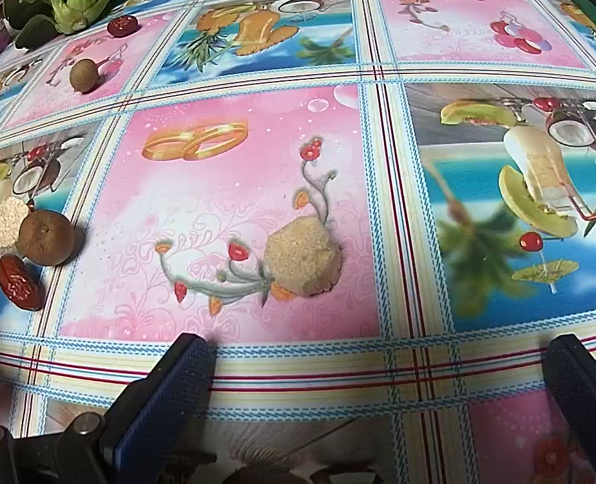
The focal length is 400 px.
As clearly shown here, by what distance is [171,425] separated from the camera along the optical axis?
88 mm

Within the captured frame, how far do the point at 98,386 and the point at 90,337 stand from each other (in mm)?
19

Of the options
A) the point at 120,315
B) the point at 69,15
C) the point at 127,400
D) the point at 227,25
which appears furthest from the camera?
the point at 69,15

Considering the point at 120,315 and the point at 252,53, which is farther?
the point at 252,53

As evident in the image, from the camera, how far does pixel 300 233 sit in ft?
0.45

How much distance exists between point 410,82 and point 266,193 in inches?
3.67

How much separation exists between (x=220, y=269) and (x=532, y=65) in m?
0.20

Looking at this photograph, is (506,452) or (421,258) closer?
(506,452)

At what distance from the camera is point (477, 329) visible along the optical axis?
0.356 feet

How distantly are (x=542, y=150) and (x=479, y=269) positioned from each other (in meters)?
0.07

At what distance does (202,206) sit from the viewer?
15.3cm

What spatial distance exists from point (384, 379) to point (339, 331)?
2.0 cm

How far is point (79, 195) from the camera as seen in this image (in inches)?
6.72

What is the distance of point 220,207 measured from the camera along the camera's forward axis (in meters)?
0.15

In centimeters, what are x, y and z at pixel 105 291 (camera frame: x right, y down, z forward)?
(-7.4, 1.9, 13.9)

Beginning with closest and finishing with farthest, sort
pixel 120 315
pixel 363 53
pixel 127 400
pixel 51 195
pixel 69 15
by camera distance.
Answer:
1. pixel 127 400
2. pixel 120 315
3. pixel 51 195
4. pixel 363 53
5. pixel 69 15

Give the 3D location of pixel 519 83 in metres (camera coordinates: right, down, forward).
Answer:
(0.111, -0.082, 0.170)

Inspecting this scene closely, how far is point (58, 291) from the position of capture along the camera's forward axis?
14.2 centimetres

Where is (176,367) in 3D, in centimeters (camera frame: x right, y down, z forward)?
(-3.2, 3.2, 9.7)

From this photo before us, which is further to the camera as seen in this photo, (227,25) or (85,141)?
(227,25)

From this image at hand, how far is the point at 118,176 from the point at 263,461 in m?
0.14

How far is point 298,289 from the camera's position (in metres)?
0.13

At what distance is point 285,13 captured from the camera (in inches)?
9.59
